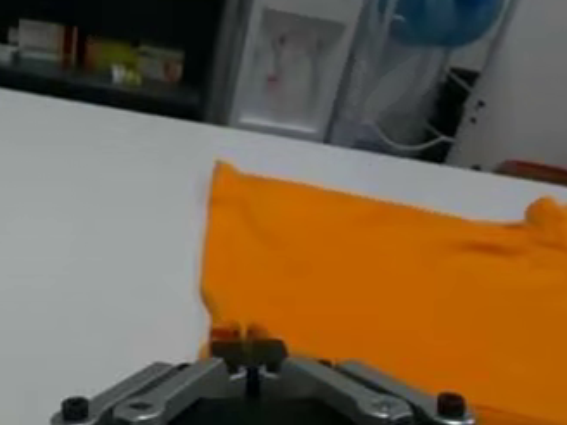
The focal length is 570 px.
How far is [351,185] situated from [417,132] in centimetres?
162.6

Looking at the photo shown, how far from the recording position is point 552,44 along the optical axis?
6.868 ft

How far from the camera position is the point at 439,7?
1.510 m

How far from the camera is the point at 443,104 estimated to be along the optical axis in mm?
2014

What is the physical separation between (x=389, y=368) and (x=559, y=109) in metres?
2.148

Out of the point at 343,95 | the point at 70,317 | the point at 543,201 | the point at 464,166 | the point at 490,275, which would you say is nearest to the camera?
the point at 70,317

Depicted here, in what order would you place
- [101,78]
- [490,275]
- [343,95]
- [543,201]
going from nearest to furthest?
[490,275]
[543,201]
[101,78]
[343,95]

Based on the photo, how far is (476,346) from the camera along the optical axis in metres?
0.399

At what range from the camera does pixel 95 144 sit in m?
0.527

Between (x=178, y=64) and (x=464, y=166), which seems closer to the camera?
(x=178, y=64)

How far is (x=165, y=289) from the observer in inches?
14.49

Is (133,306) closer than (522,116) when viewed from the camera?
Yes

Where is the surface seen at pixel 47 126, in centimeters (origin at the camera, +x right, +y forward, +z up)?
(-23.1, 53.1, 8.3)

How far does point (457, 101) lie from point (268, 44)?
0.707m

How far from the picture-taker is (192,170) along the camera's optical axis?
20.81 inches

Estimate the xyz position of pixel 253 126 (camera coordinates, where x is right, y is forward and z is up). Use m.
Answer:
(-0.094, 1.675, 0.251)

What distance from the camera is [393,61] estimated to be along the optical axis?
6.682ft

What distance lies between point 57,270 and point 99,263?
1.11 inches

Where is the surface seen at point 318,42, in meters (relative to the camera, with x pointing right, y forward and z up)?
(0.093, 1.589, 0.470)

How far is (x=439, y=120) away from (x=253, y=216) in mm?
1672

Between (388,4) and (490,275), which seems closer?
(490,275)

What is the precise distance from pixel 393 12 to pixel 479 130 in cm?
73.5

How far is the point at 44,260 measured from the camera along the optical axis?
1.182 ft
